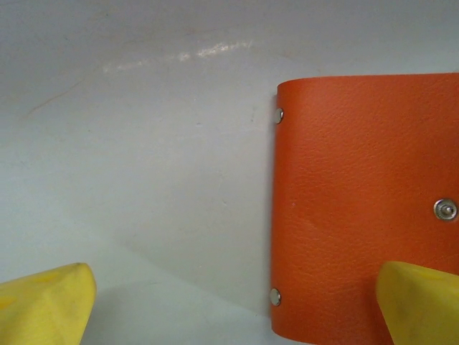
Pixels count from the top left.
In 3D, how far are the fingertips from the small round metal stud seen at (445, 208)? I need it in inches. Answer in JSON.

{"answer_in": 3.2}

